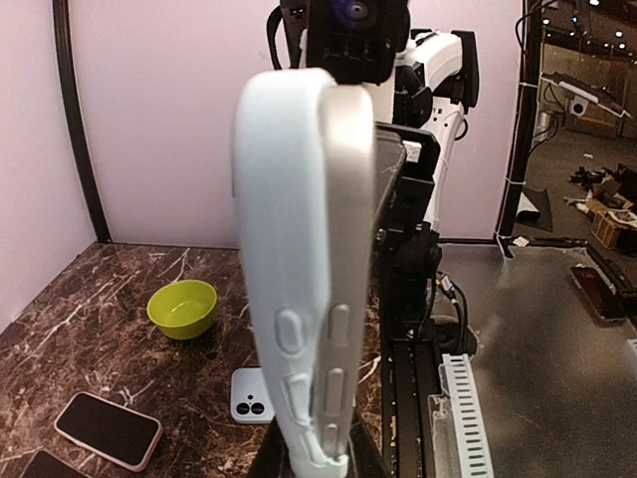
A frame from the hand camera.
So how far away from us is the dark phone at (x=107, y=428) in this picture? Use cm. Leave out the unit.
32.7
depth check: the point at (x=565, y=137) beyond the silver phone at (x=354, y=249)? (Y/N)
Y
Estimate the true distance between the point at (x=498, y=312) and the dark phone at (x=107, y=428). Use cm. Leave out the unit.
60.5
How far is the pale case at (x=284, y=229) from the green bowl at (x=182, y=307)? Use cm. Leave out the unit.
54.4
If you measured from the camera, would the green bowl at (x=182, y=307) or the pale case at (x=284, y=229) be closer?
pale case
